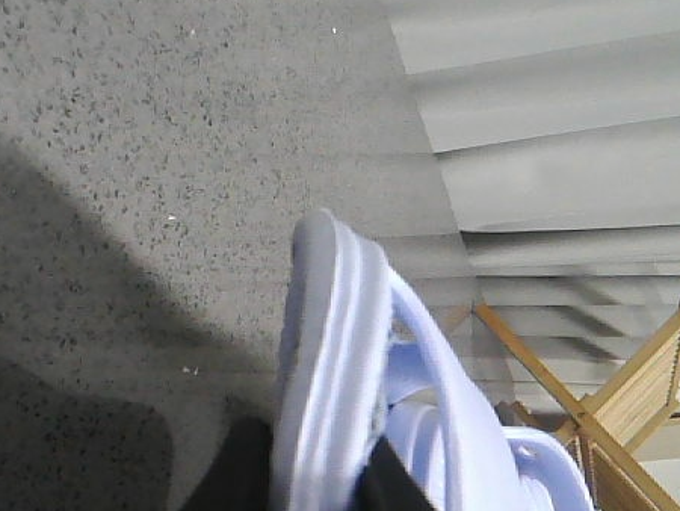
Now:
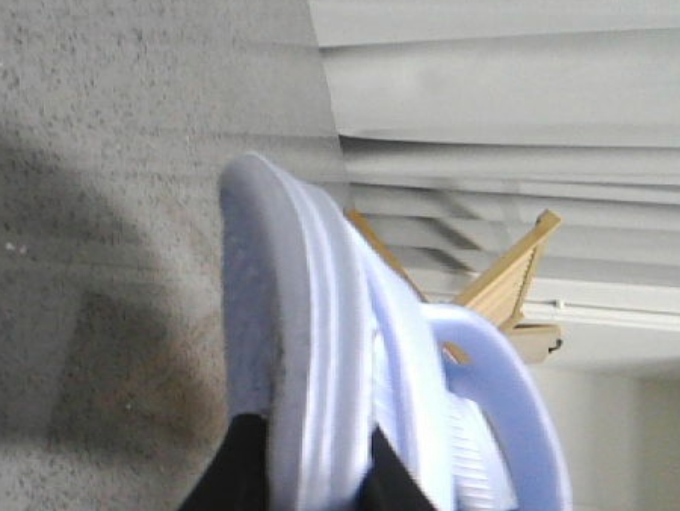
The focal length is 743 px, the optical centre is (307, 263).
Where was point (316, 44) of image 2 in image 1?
[431, 151]
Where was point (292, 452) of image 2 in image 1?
moved
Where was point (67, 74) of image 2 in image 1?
[223, 217]
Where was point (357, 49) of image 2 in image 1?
[472, 151]
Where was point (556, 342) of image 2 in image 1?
out of view
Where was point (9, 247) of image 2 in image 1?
[185, 369]
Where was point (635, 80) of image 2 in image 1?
out of view
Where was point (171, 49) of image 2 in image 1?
[305, 180]
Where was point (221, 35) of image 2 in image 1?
[346, 160]
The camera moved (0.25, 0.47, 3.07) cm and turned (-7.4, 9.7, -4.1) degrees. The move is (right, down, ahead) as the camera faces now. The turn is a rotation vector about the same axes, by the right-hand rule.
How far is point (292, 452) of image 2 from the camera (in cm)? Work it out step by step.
Same point in image 1: it moved, so can't triangulate
Depth by eye ≈ 9.3 cm
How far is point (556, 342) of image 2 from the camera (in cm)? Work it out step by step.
Same point in image 1: out of view, so can't triangulate
Depth by eye ≈ 164.7 cm
